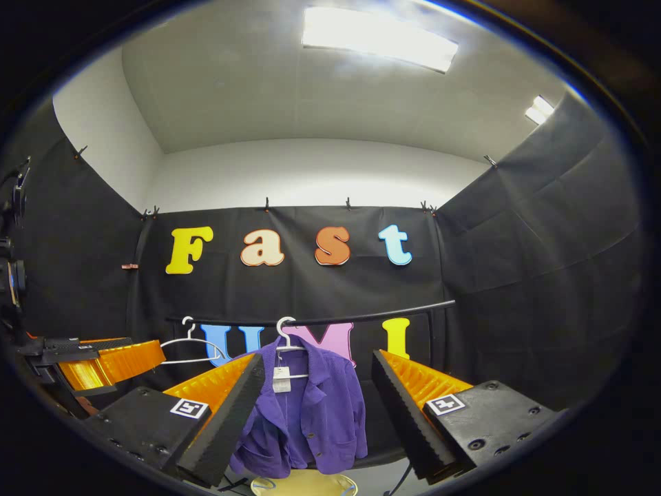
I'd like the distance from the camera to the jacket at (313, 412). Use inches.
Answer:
About 16.6in.
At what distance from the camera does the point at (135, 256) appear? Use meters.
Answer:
Somewhere near 0.926m.
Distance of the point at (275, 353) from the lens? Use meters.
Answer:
Its depth is about 0.500m.
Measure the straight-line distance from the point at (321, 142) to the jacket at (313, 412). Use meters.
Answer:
roughly 2.422m
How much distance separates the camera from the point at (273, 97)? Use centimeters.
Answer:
Roughly 152.3cm from the viewpoint.
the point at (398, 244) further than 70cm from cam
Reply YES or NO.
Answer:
YES
